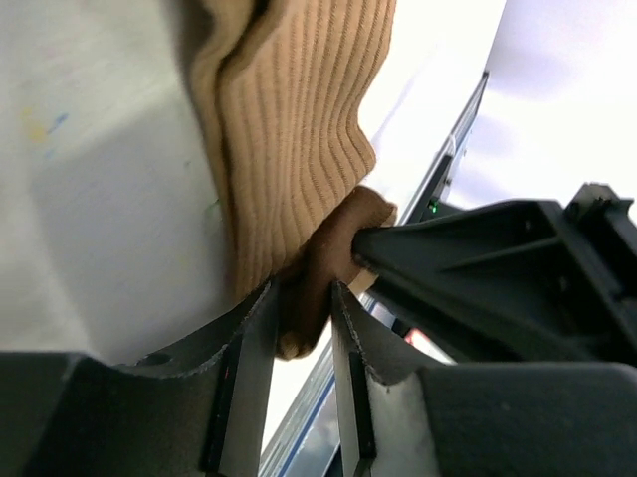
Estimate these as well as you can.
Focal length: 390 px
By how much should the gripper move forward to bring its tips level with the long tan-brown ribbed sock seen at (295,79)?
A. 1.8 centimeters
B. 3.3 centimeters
A.
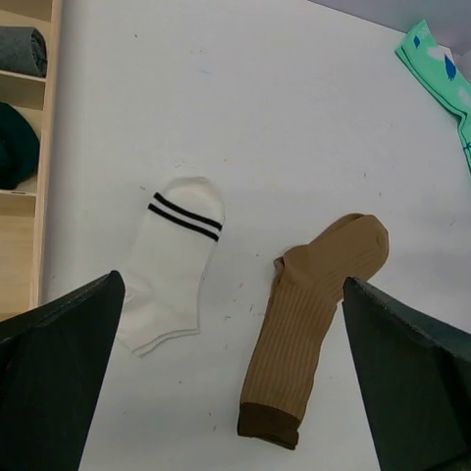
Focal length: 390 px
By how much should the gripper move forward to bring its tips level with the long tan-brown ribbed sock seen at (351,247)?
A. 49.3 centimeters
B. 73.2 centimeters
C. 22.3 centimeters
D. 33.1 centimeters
C.
